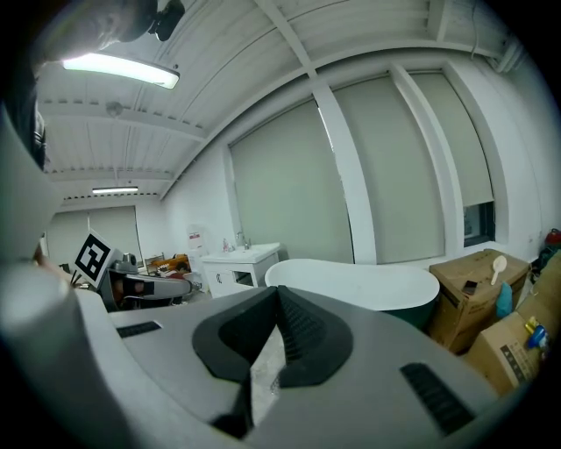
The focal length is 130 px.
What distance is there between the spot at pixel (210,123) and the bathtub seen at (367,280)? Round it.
Straight line: 116in.

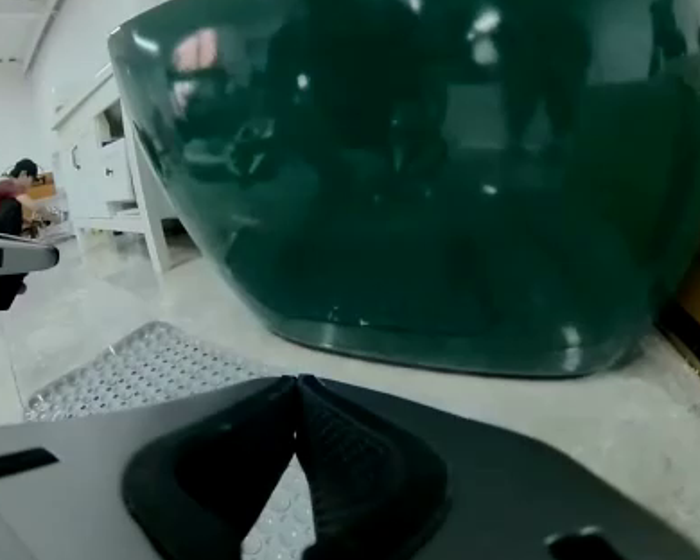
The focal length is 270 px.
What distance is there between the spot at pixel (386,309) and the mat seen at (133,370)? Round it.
Straight line: 18in.

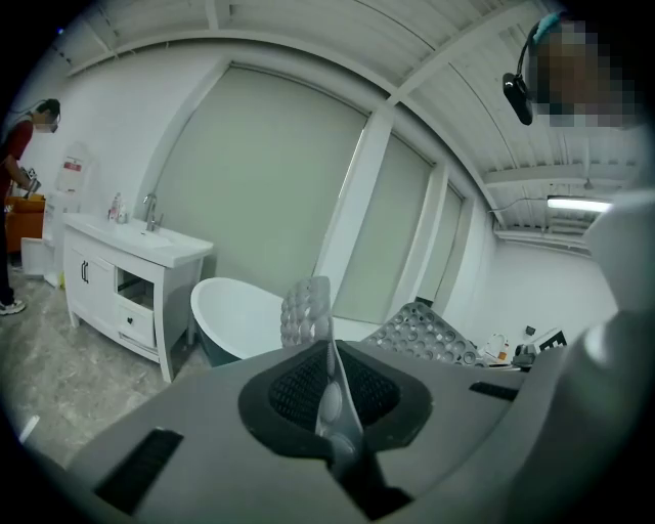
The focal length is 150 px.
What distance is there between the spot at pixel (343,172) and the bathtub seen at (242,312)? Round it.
Straight line: 55in.

